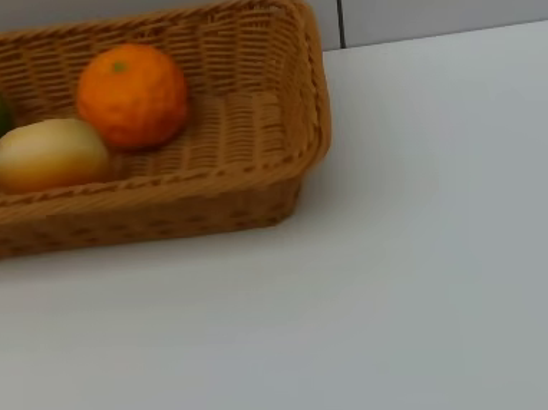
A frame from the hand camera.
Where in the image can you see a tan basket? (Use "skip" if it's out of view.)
(128, 211)

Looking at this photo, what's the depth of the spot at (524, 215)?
0.525 metres

